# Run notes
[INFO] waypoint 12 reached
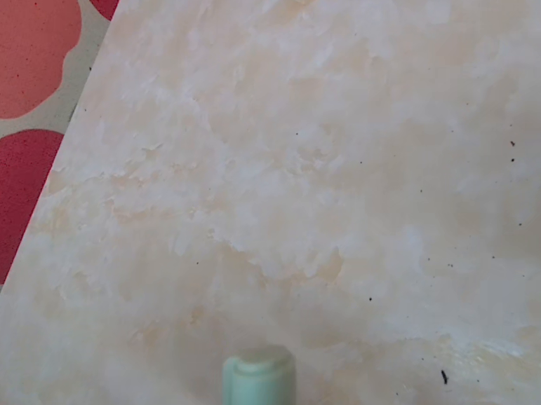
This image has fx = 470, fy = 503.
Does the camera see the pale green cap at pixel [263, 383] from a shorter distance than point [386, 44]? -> yes
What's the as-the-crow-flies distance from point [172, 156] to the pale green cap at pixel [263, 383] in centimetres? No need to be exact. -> 34 cm
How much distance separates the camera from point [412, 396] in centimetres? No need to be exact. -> 25 cm
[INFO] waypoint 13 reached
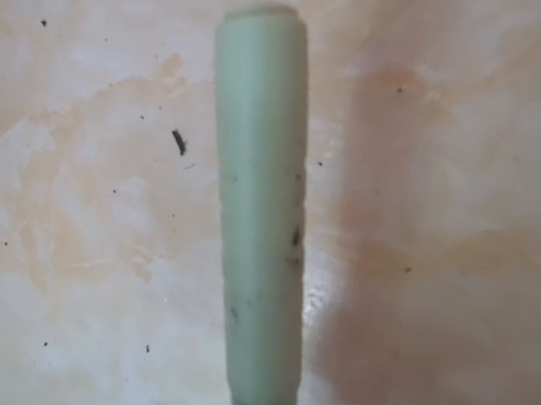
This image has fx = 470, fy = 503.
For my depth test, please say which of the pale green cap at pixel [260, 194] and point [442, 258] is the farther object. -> point [442, 258]
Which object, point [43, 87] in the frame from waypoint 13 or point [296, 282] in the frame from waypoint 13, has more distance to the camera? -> point [43, 87] in the frame from waypoint 13
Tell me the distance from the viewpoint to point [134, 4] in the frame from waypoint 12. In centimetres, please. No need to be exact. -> 51 cm
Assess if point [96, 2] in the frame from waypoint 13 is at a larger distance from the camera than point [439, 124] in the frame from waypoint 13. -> yes
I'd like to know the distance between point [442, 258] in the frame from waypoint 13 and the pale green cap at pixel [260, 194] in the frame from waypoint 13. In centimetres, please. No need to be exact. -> 5 cm
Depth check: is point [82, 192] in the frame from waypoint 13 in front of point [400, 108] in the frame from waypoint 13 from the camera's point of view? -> no
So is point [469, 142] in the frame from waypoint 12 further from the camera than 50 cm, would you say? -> no
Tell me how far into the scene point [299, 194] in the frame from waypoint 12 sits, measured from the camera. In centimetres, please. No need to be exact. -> 33 cm
